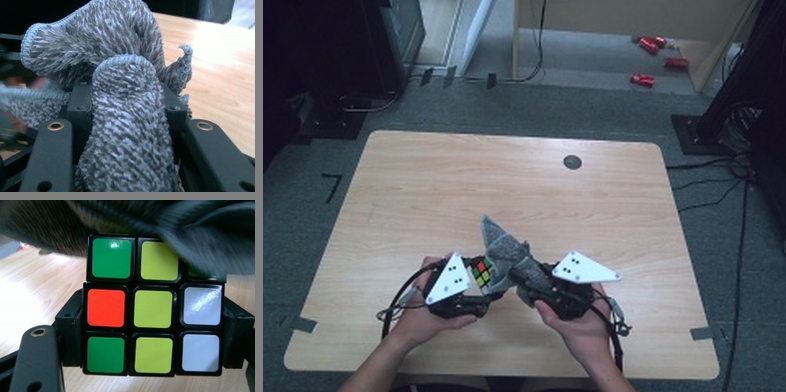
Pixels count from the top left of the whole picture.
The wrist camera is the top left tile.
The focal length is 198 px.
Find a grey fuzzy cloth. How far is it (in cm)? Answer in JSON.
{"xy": [114, 65], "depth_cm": 8.5}
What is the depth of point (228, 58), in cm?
36.0
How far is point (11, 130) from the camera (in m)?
0.102
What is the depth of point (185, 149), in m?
0.072
